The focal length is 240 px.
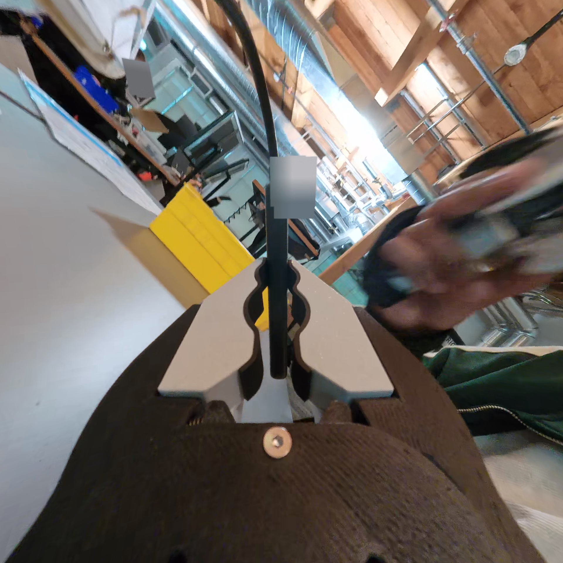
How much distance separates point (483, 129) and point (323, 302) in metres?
3.525

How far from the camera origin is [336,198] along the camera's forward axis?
4.769m

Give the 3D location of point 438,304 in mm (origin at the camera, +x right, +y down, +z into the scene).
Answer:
(110, 16, 166)

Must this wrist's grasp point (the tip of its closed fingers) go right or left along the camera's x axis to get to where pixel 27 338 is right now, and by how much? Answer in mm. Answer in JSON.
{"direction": "left", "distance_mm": 124}

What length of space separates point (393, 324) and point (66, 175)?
0.412 meters

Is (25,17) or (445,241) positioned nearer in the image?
(445,241)

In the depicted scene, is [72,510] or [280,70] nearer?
[72,510]

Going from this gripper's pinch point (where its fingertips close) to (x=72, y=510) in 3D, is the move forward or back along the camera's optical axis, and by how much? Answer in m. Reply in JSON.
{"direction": "back", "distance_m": 0.109}

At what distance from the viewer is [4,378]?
9.7 cm

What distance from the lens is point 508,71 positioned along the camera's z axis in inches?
78.61

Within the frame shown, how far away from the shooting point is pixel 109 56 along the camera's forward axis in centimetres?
27.9

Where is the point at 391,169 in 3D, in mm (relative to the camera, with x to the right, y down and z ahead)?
(1232, -1252, 2650)

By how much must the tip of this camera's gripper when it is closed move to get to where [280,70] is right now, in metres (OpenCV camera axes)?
(-0.019, -3.954, 4.297)

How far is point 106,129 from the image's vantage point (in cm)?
188.8

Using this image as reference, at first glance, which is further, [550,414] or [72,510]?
[550,414]

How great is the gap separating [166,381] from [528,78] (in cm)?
324.5

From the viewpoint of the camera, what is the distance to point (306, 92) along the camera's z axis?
392.5cm

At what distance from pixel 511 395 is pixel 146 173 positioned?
15.726ft

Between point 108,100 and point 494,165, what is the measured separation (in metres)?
2.777

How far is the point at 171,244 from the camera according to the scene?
1.392ft

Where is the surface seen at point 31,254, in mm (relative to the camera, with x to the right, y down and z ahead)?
(-166, -18, 156)

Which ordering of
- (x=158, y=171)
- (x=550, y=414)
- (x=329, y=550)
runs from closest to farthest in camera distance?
1. (x=329, y=550)
2. (x=550, y=414)
3. (x=158, y=171)

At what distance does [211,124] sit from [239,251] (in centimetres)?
102.5

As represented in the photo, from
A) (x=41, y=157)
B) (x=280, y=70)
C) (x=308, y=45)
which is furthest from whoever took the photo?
(x=280, y=70)

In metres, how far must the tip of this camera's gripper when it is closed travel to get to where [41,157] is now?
0.330

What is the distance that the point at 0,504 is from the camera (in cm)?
7.3

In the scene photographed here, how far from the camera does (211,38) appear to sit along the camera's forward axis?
4.482 meters
